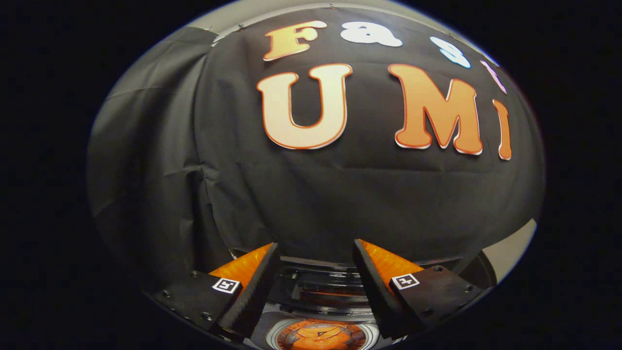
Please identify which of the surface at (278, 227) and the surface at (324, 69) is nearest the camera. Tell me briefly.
The surface at (324, 69) is closest.
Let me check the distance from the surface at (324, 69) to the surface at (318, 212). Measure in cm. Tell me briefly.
Looks like 58.3 centimetres.
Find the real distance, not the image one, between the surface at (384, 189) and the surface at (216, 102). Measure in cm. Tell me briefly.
About 75.5 centimetres, straight-line.
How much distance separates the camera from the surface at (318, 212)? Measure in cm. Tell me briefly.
It's about 55.8 centimetres away.
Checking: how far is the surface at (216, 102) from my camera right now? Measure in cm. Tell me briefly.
The camera is 50.0 centimetres from the surface at (216, 102).
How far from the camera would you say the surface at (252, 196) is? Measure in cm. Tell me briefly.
63.5 centimetres.
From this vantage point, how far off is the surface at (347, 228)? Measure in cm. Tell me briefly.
About 53.9 centimetres from the camera.
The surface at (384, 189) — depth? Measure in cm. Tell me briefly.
About 46.9 centimetres.
